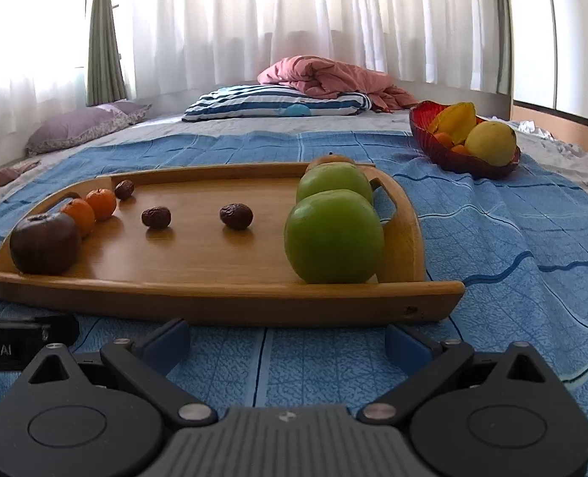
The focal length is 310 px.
How far apart are the spot at pixel <36, 103> and the spot at pixel <313, 135> in real space, point to point in cm? Return JSON. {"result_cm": 132.6}
Is the spot at pixel <253, 14> nearer the camera than the spot at pixel <36, 103>, or is it the reverse? Return JSON. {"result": "spot at pixel <36, 103>"}
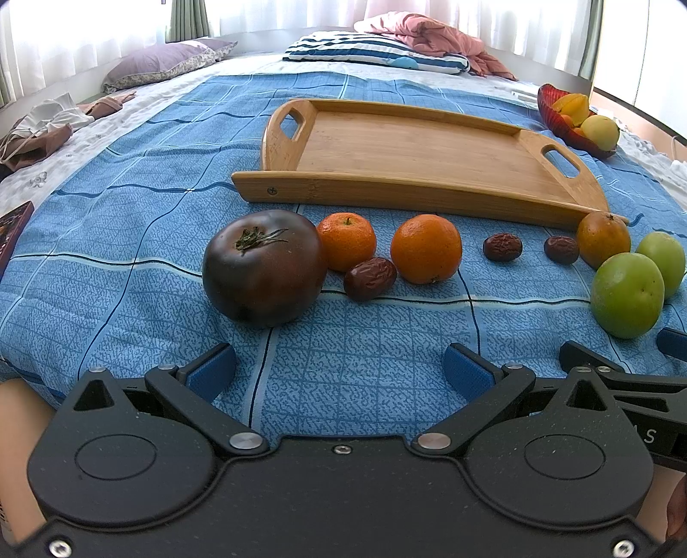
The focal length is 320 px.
How far apart are the spot at pixel <478, 138> and the spot at pixel <346, 53> in real space, point to point in cm? Return JSON. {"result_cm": 87.9}
Is the spot at pixel <89, 336> nearer the camera than the spot at pixel <127, 254>, or is it the reverse? Return JSON. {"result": "spot at pixel <89, 336>"}
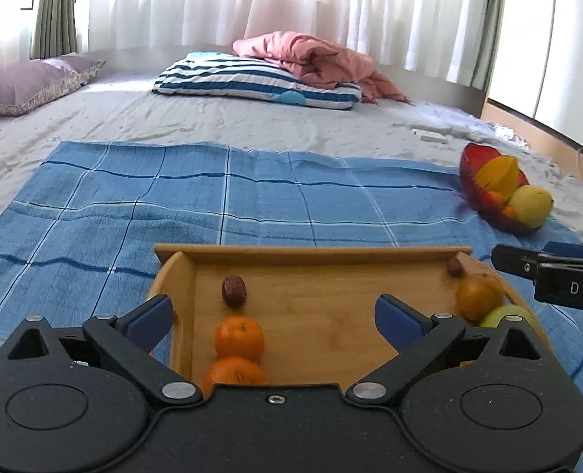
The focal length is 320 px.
How far apart are the spot at pixel <541, 138> and the spot at pixel <361, 251> in real space, point to point in cm? Return JSON. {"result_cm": 137.3}
Is the spot at pixel <361, 365> nearer the camera than the spot at pixel <406, 357>, or is it the reverse? Return JSON. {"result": "spot at pixel <406, 357>"}
